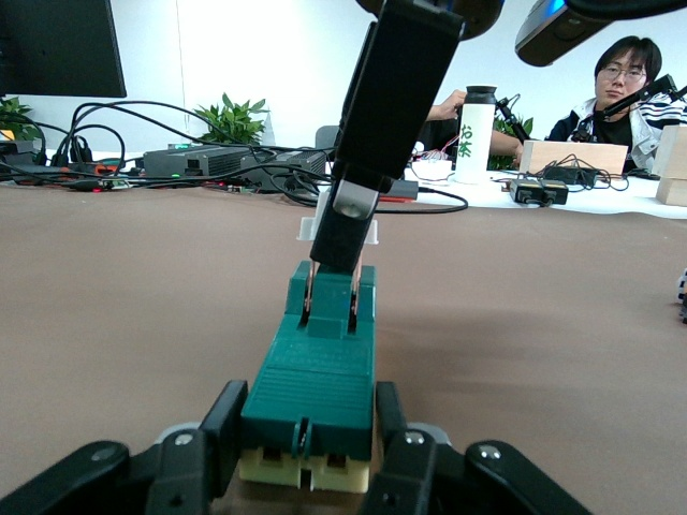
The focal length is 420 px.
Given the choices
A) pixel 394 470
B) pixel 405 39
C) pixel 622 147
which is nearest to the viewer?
pixel 394 470

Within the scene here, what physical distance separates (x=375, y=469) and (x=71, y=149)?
0.848 m

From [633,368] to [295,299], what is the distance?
18.8 cm

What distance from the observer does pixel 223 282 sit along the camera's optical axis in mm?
318

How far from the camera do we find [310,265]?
214 millimetres

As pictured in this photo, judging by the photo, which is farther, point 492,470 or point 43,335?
point 43,335

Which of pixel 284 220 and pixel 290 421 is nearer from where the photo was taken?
pixel 290 421

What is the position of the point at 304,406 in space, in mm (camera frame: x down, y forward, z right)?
(48, 139, -14)

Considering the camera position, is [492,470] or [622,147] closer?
[492,470]

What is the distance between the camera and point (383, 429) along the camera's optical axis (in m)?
0.128

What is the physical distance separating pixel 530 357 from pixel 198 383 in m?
0.178

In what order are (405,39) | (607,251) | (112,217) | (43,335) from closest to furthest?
(405,39)
(43,335)
(607,251)
(112,217)

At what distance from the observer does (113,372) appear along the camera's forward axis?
0.203m

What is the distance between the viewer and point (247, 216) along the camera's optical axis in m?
0.527

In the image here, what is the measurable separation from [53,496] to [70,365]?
0.137m

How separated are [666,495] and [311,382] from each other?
0.132 metres

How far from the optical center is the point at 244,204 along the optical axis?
0.589 metres

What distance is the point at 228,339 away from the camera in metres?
0.239

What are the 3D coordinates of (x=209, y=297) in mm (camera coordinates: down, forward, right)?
(25, 291, -96)

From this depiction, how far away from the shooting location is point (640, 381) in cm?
21.3

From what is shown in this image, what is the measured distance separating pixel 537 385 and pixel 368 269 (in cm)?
10.2

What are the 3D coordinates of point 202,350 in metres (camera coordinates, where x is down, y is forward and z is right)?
(0.048, 0.227, -0.079)

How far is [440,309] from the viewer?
0.947ft
